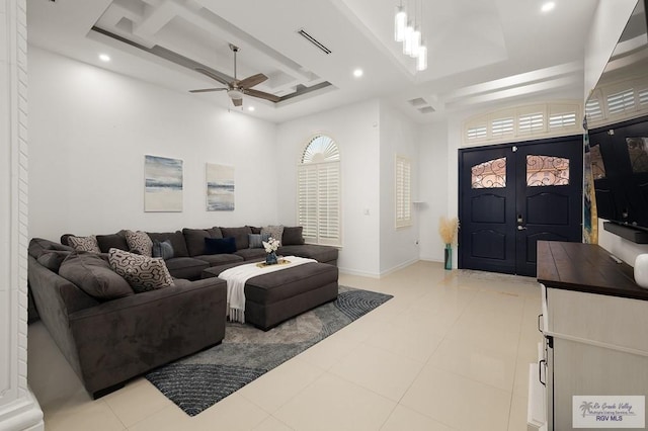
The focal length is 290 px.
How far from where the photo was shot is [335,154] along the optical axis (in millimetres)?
5812

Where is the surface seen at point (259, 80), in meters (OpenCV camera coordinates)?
(-0.81, -1.70, 3.64)

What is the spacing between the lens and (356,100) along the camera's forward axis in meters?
5.38

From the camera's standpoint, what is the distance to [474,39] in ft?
13.1

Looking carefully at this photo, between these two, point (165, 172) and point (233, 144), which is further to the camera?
point (233, 144)

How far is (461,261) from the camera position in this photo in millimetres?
6031

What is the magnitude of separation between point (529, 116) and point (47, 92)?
752 centimetres

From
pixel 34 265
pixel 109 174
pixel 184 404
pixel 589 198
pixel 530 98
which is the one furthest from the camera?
pixel 530 98

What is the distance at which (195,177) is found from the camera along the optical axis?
17.5 feet

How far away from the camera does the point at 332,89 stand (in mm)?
4922

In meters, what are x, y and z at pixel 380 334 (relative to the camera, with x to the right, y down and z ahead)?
(0.58, 1.23, 2.99)

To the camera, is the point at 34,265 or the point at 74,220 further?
the point at 74,220

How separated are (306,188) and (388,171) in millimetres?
1795

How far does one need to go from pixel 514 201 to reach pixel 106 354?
6247mm

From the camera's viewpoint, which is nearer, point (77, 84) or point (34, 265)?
point (34, 265)

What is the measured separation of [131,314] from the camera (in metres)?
2.13

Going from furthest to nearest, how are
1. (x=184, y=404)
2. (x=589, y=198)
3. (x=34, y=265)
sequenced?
(x=589, y=198), (x=34, y=265), (x=184, y=404)

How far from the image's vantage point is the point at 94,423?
1774mm

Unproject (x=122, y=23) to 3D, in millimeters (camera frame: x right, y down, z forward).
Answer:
(-2486, -2362, 3564)

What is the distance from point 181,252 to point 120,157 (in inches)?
67.3

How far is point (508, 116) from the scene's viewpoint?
5512 millimetres

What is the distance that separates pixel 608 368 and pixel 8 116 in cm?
326

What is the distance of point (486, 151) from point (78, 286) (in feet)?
21.0
